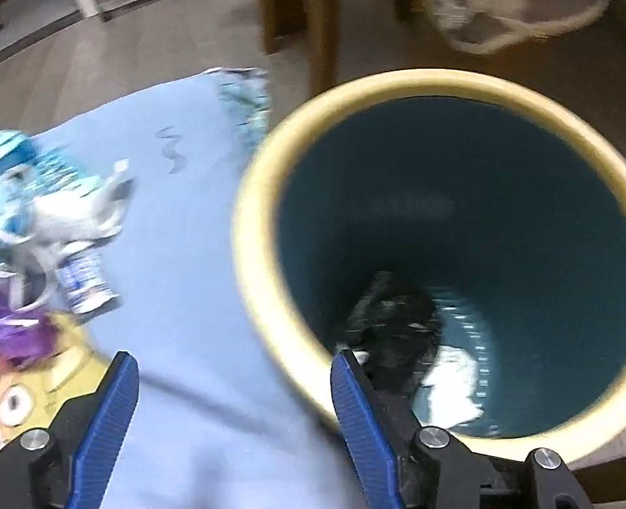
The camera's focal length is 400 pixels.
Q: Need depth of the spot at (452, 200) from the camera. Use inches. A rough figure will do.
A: 13 inches
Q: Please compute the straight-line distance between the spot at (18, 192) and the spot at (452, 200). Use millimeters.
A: 332 millimeters
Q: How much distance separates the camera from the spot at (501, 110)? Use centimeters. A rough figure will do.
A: 26 centimeters
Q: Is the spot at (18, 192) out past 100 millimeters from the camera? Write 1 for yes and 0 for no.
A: 1
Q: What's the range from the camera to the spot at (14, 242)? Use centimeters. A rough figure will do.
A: 19 centimeters
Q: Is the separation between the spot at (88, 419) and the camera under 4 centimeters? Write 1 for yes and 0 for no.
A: 0
